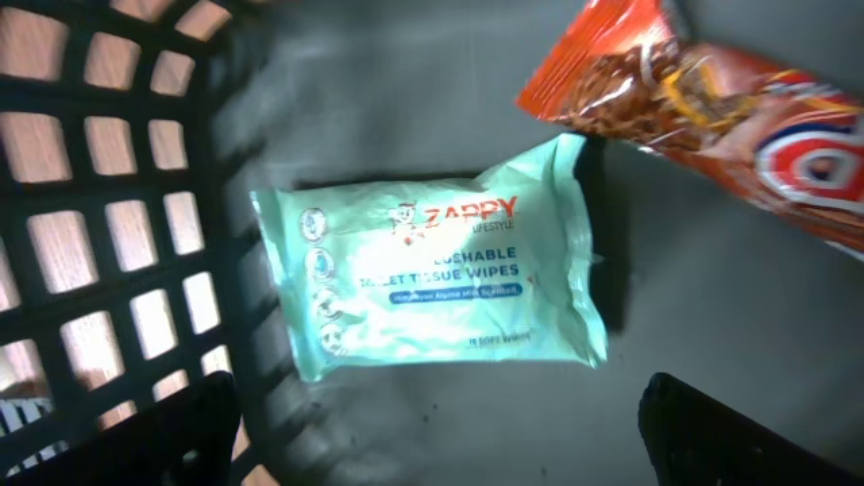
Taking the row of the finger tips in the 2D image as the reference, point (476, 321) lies above it.
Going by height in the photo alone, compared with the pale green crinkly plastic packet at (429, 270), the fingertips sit lower.
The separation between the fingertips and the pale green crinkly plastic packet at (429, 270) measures 7 cm.
